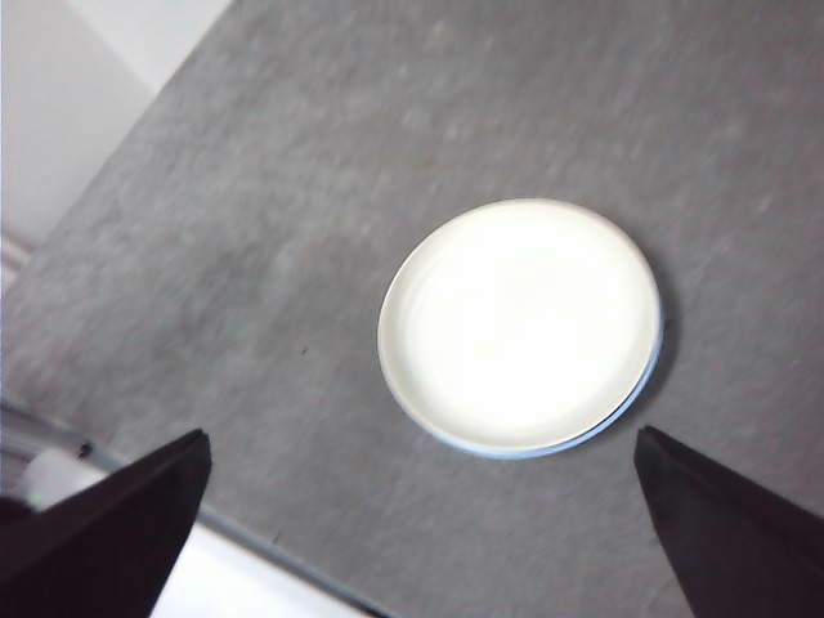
The lateral move that lines the hand up with the white plate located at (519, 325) is 0.075 meters right.
The estimated depth of the white plate from the camera is 0.447 meters.
